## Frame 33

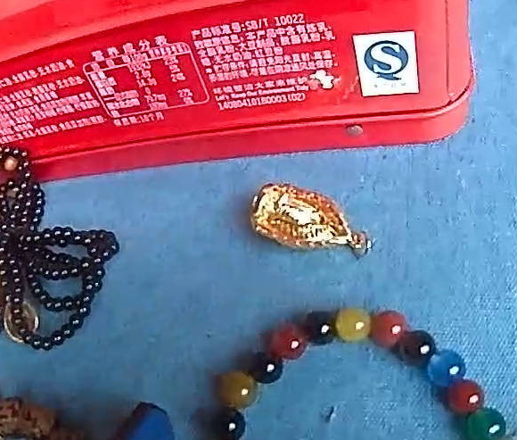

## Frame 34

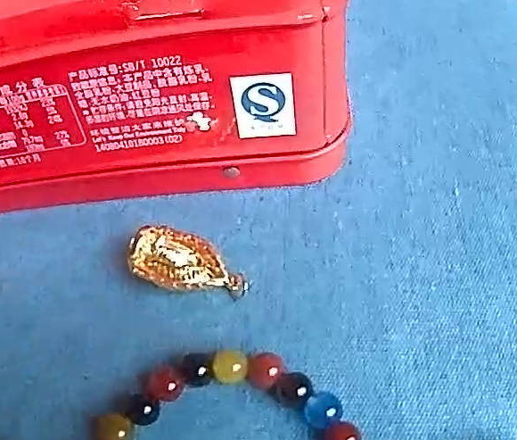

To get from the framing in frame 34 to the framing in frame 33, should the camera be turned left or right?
left
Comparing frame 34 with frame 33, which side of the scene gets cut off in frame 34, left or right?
left
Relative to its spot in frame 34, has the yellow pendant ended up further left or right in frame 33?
right
